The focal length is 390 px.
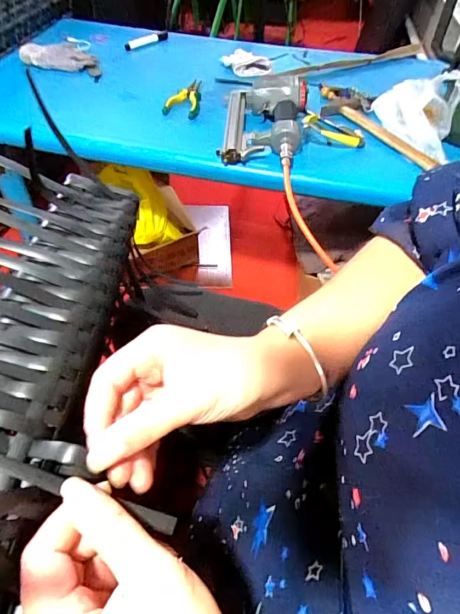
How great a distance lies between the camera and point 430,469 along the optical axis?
0.170 metres

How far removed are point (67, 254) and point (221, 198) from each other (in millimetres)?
1123

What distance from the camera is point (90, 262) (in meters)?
0.286

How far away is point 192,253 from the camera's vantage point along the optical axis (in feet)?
3.787

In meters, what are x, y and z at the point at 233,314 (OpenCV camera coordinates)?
(0.004, 0.009, 0.466)

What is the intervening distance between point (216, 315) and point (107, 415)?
244 mm

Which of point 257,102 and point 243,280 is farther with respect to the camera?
point 243,280

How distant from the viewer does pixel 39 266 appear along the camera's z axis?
0.268m

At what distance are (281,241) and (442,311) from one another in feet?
3.696

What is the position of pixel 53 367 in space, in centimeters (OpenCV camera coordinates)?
(-10.6, 3.6, 23.2)

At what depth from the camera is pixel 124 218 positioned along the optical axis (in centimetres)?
32.9

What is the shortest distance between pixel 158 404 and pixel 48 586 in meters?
0.091

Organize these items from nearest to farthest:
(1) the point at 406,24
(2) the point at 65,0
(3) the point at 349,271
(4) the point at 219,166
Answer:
(3) the point at 349,271 → (4) the point at 219,166 → (2) the point at 65,0 → (1) the point at 406,24

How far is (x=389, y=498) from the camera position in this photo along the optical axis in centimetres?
17.6

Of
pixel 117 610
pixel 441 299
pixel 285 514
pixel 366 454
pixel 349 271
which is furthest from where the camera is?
pixel 349 271

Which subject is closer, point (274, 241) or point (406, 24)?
point (274, 241)

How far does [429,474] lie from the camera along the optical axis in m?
0.169

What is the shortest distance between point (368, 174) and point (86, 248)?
55.4 centimetres

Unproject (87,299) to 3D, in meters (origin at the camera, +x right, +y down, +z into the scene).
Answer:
(-0.100, -0.006, 0.270)

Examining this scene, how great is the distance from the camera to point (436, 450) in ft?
0.567

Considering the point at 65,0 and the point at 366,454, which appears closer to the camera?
the point at 366,454

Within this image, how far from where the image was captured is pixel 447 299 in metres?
0.218

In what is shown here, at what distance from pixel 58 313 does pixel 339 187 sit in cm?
55.3
